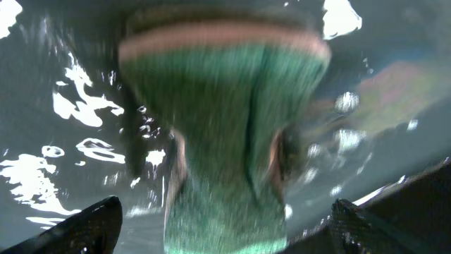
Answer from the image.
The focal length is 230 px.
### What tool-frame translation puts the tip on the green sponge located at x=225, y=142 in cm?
0.1 cm to the right, 3.3 cm up and 0.2 cm back

